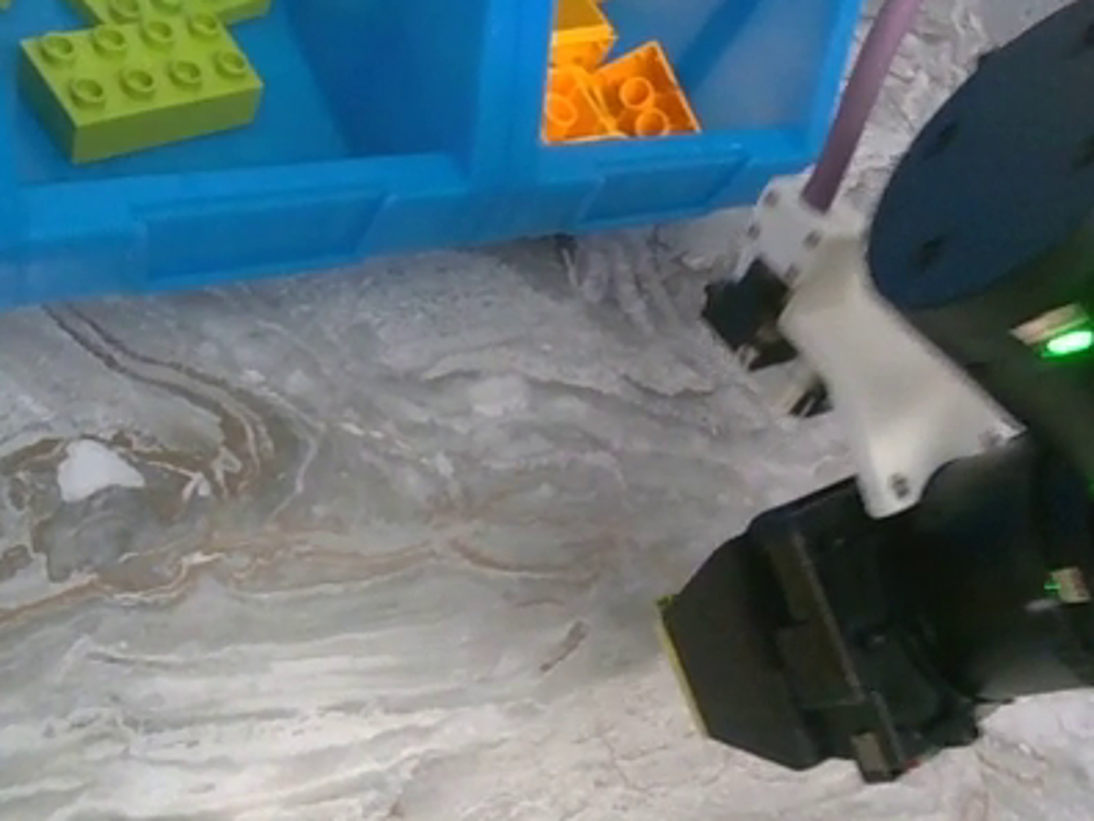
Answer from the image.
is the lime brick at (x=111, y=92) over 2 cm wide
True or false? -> True.
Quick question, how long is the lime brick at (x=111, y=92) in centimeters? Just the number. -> 6.6
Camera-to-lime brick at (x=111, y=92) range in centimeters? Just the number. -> 32.8
